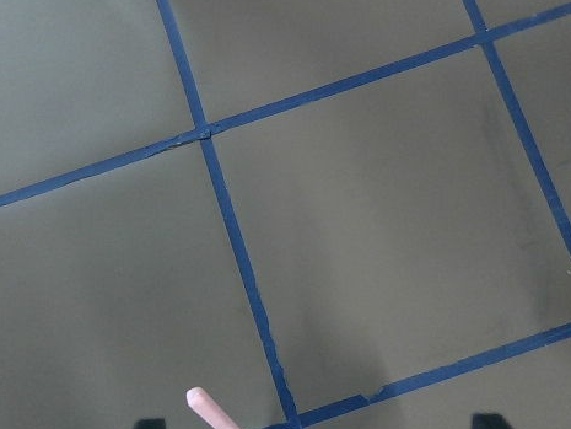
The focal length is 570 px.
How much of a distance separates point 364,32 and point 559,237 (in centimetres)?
22.5

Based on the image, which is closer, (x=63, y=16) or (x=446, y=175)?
(x=446, y=175)

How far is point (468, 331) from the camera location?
0.430m

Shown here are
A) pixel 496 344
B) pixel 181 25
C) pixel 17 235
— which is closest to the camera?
pixel 496 344

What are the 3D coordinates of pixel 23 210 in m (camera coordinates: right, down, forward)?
(-0.212, -0.003, 0.460)

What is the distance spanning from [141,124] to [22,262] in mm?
146

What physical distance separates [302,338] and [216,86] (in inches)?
8.51

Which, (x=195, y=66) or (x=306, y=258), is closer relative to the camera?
(x=306, y=258)

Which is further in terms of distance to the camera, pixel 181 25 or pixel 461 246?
pixel 181 25

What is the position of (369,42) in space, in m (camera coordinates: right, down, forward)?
(0.069, -0.142, 0.477)

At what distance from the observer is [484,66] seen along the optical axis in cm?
46.9

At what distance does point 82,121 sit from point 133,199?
8.1 centimetres

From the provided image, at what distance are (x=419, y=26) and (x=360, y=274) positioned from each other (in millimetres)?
212

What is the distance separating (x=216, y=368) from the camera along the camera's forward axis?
0.431 metres

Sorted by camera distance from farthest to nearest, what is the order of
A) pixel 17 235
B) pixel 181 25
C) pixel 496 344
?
1. pixel 181 25
2. pixel 17 235
3. pixel 496 344

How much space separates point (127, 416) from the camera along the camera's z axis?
0.427m

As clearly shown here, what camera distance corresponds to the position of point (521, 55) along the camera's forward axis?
470mm

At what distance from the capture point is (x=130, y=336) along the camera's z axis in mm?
438

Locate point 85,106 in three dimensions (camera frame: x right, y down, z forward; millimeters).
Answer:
(-167, -90, 475)

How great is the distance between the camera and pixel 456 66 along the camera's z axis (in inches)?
18.51

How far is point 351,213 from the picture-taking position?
0.450 meters

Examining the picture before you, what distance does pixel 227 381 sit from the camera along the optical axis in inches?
16.90

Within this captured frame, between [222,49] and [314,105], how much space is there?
9.1 cm
